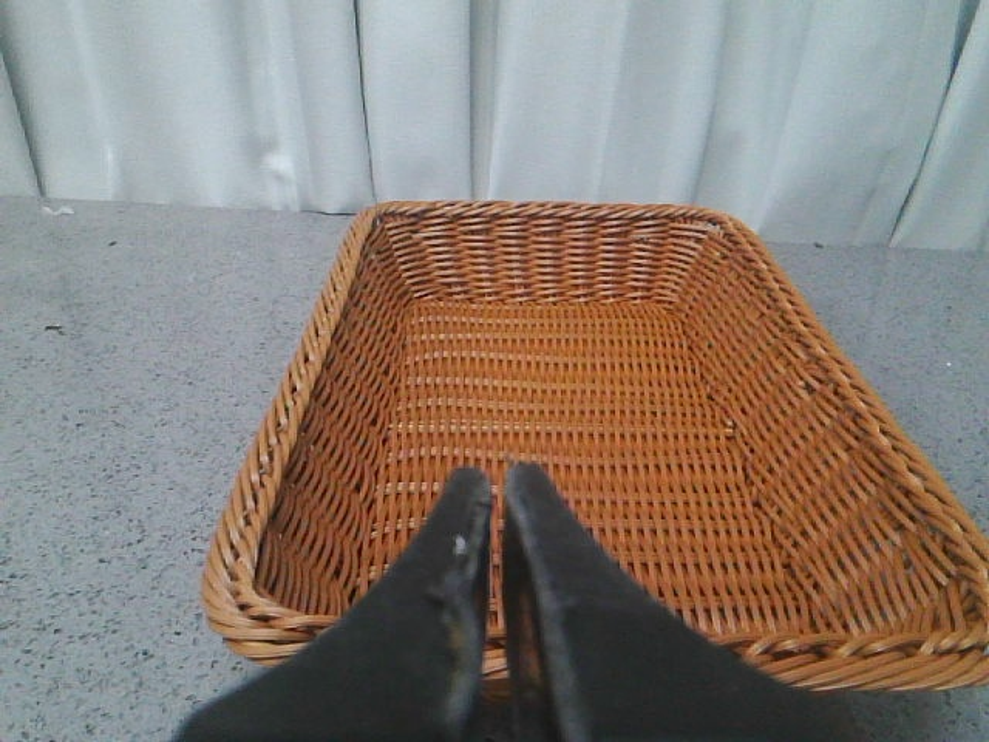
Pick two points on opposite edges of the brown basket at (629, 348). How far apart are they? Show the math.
Actual size ≈ 24.2 cm
Edges: (263, 423), (922, 456)
Size in pixels = √((922 - 263)² + (456 - 423)²) = 660 px
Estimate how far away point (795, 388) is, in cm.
34.7
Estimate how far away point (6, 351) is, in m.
0.435
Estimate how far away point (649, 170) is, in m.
0.608
